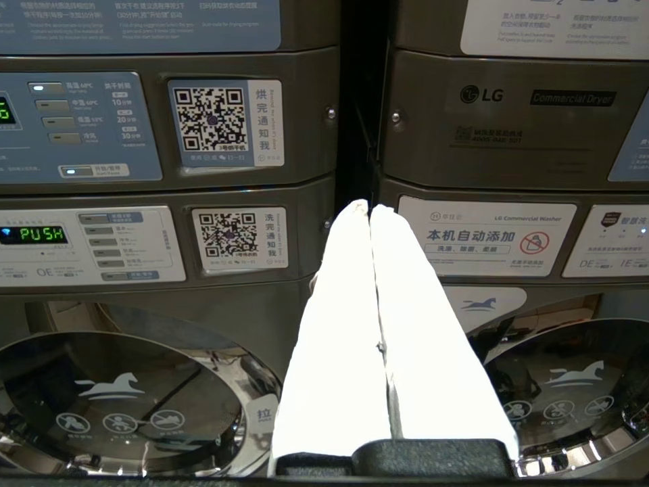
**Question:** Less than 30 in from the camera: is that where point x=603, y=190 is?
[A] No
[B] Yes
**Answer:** [B] Yes

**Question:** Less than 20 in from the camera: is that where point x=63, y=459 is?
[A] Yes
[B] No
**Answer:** [B] No

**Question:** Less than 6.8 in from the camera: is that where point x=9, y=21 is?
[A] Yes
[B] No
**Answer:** [B] No

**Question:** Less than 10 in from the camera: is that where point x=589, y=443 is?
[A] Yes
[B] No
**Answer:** [B] No

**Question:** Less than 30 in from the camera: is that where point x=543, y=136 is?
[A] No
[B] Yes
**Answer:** [B] Yes

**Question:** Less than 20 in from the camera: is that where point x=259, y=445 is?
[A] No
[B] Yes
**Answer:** [A] No

